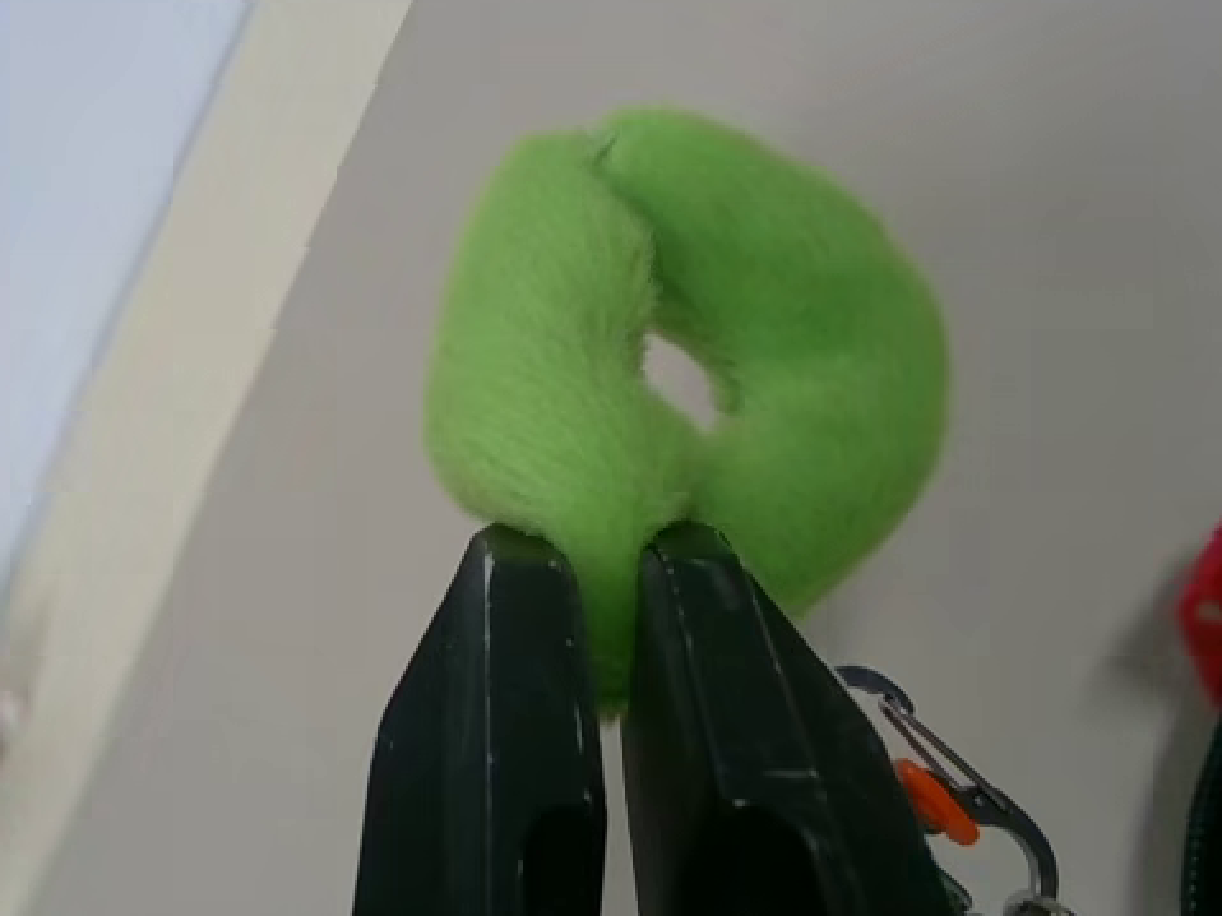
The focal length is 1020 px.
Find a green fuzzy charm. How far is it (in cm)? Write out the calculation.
Position in the image: (662, 223)
Edges: (518, 148), (829, 588)
Size in the image = √((829 - 518)² + (588 - 148)²) = 539 px
Physical size ≈ 5.5 cm
Depth = focal length × physical size / size in the image = 1020 × 5.5 / 539 = 10.4 cm
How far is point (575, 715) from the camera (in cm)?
6.6
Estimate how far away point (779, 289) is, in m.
0.102
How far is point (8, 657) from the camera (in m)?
0.443
